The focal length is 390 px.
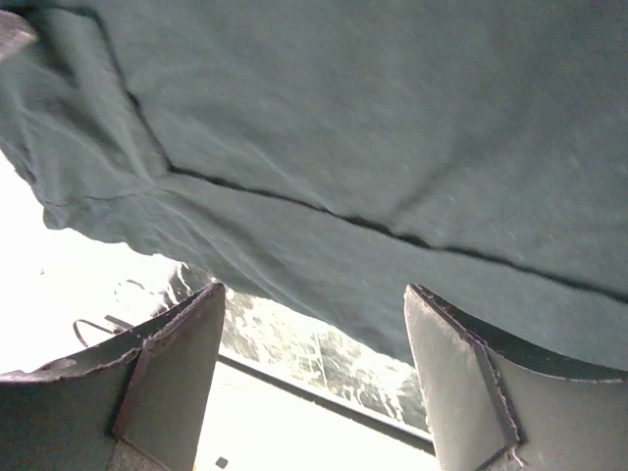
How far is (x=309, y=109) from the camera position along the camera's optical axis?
0.219m

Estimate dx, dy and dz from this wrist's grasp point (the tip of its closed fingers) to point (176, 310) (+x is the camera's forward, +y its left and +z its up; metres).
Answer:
(-0.037, 0.040, -0.001)

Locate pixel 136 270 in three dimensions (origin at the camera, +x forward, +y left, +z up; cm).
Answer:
(47.8, 22.6, -3.8)

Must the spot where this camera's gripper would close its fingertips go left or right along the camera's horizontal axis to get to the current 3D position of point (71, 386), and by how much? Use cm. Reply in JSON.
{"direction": "left", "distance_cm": 3.5}

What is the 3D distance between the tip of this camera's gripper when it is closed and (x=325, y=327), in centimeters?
21.4

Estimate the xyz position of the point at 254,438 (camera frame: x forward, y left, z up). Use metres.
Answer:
(0.691, 0.115, -0.359)

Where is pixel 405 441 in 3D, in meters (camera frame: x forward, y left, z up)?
(0.422, -0.097, -0.223)

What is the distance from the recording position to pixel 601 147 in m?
0.162

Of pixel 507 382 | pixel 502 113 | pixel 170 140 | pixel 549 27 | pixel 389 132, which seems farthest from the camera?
pixel 170 140

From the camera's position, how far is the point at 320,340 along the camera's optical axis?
371mm

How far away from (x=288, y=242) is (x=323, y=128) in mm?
107

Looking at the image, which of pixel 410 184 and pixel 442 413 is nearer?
pixel 442 413

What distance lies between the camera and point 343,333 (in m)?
0.345

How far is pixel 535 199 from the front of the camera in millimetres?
189

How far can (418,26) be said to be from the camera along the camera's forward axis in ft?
0.548

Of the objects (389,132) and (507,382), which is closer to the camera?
(507,382)

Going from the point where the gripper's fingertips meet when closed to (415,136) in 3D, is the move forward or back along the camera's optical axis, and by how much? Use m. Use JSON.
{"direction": "forward", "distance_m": 0.050}

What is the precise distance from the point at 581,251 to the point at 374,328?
0.544 ft

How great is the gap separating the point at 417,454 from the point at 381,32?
0.423m

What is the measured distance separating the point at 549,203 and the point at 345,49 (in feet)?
0.412

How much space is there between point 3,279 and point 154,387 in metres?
0.814

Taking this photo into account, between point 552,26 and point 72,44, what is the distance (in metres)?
0.308

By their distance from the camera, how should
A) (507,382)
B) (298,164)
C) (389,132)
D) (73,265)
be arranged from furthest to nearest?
(73,265)
(298,164)
(389,132)
(507,382)

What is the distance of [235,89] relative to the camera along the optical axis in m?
0.235

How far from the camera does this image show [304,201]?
266 mm

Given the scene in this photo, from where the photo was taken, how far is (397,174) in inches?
8.56

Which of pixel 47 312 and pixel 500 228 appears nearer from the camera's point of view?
pixel 500 228
